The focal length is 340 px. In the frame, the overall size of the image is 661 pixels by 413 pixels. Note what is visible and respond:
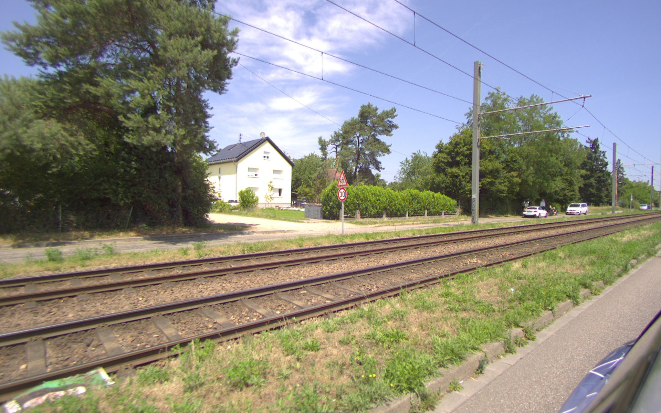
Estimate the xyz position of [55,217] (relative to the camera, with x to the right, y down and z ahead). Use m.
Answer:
(-12.08, 0.64, 15.24)

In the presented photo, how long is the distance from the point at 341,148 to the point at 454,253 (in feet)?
153

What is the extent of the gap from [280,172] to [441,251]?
45.8m

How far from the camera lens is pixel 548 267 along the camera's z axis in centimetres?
744

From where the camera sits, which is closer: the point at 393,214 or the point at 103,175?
the point at 103,175

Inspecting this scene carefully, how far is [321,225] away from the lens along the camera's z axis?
2373cm

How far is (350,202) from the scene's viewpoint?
27123 millimetres

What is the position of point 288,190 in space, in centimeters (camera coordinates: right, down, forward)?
(-621, -196, 5691)

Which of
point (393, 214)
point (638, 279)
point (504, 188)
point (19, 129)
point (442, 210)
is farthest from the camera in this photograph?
point (504, 188)

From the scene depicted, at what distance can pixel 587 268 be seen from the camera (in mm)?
7171

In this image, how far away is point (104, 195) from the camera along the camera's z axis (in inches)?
616

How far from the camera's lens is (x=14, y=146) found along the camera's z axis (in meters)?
11.4

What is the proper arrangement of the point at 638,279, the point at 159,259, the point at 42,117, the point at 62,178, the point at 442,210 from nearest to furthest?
the point at 638,279, the point at 159,259, the point at 42,117, the point at 62,178, the point at 442,210

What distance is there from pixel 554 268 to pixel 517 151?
127ft

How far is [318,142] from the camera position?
58.1 metres

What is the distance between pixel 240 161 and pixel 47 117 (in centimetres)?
3762

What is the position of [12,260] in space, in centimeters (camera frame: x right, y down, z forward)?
(-880, 156, 958)

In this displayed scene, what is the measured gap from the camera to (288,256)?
1076 centimetres

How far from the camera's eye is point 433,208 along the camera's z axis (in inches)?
1326

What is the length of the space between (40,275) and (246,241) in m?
7.28

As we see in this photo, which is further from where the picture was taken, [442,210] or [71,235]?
[442,210]

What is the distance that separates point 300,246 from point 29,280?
24.6ft

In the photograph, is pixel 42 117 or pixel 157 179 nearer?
pixel 42 117
